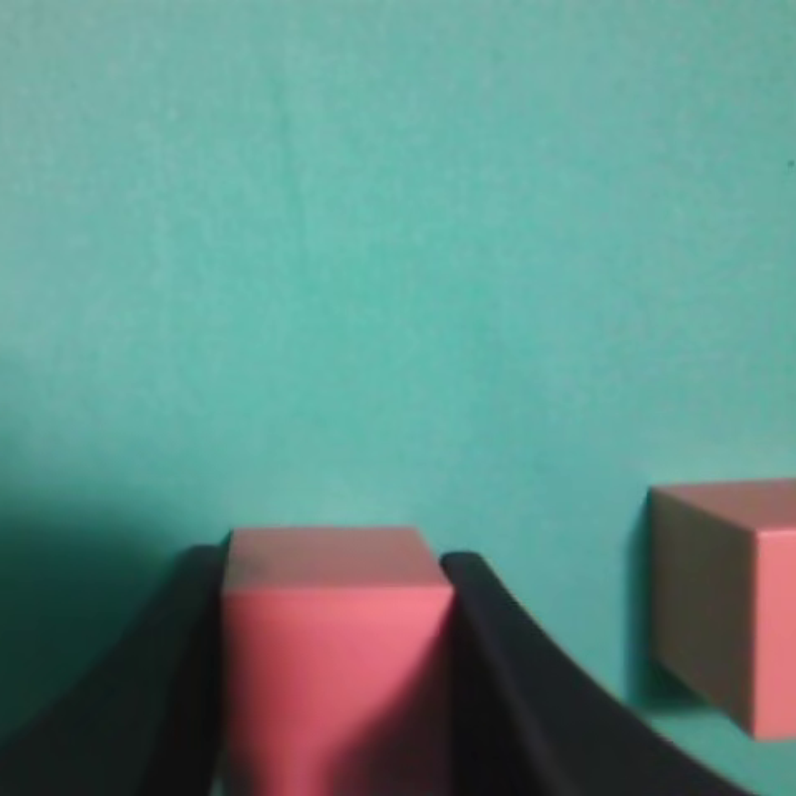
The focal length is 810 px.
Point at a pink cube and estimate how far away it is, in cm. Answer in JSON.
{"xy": [758, 559], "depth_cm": 11.2}
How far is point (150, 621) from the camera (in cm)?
9.3
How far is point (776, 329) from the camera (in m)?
0.140
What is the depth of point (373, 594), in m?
0.101
